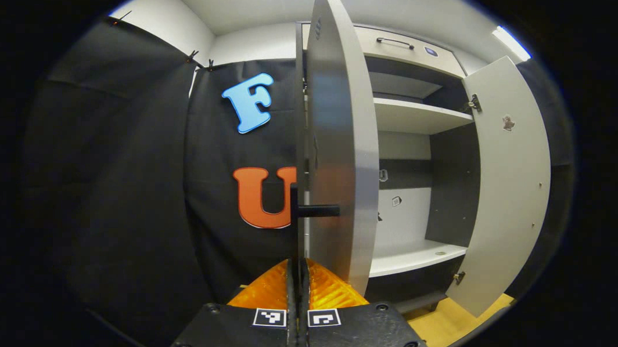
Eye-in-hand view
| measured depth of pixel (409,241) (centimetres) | 59.0 |
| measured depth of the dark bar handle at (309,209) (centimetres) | 13.1 |
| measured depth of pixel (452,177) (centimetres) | 47.3 |
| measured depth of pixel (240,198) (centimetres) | 74.2 |
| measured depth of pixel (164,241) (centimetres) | 53.8 |
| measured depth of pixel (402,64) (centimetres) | 36.7 |
